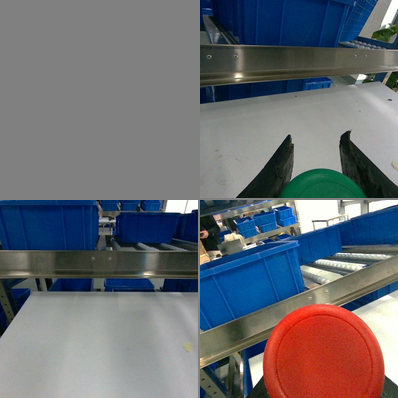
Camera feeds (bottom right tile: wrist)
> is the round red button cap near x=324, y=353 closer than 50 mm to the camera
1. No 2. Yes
1
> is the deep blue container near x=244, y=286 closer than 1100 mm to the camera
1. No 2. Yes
2
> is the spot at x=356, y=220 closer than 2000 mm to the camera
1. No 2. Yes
2
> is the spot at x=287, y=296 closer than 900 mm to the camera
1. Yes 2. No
1
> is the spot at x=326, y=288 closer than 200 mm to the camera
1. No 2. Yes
1
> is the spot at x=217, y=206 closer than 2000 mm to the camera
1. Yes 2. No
1
